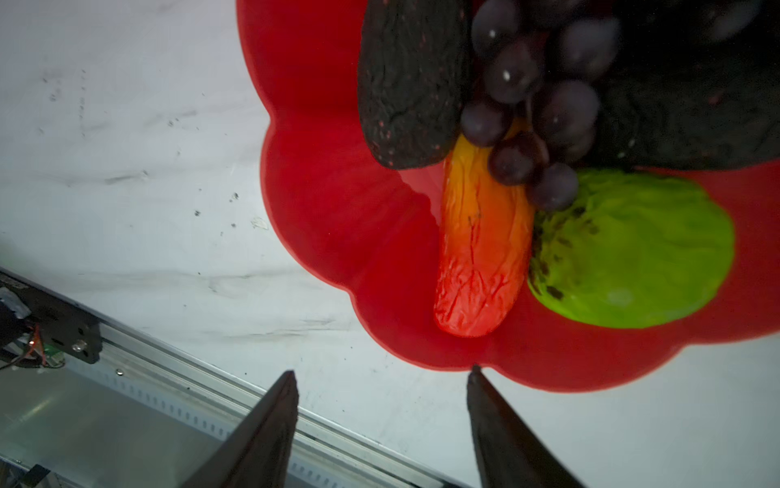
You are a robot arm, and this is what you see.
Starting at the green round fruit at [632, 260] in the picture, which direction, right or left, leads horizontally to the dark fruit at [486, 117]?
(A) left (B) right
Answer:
(A)
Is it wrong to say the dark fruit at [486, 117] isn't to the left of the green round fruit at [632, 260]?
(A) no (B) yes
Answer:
(B)
